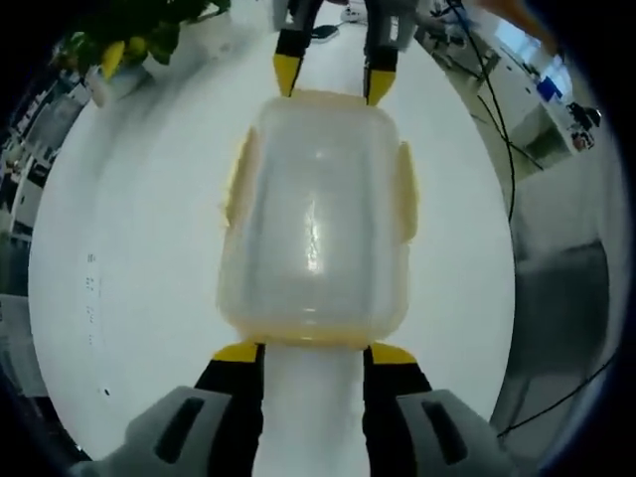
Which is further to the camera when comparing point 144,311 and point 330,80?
point 330,80

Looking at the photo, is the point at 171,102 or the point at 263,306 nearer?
the point at 263,306

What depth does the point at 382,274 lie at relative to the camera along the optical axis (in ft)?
0.57

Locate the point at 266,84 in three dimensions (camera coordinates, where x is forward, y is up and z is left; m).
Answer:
(0.233, 0.233, 0.070)

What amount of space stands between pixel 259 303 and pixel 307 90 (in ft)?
0.88

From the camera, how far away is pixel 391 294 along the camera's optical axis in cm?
17.6

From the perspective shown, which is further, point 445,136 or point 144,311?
point 445,136

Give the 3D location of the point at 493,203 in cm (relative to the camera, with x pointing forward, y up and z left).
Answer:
(21.0, 6.0, -25.0)

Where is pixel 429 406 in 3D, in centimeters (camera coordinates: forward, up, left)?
(4.9, -5.6, -4.0)

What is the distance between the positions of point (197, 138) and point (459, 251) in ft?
1.12

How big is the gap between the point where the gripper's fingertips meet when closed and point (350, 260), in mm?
65

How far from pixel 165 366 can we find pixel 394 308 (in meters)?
0.24

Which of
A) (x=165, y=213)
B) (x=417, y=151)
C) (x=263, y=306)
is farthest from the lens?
(x=417, y=151)

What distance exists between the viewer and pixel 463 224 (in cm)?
20.0

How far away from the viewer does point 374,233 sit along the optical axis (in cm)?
17.6

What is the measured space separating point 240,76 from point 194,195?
0.734ft

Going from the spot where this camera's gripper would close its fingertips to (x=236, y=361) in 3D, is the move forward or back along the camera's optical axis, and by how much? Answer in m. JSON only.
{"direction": "back", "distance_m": 0.045}

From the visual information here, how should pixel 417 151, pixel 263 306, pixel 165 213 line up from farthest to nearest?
pixel 417 151
pixel 165 213
pixel 263 306

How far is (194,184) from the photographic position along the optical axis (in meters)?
0.20

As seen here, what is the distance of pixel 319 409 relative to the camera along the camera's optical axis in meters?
0.15

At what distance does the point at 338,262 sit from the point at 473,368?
0.22 metres

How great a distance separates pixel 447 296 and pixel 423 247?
0.06 metres

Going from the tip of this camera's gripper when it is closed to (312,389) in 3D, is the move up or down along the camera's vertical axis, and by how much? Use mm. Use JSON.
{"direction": "down", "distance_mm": 81}

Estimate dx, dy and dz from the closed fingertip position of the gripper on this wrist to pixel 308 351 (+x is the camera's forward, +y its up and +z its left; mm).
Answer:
(44, -42, 3)

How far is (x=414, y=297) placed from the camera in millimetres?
181

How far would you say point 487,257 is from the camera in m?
0.19

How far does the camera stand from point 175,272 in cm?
17.6
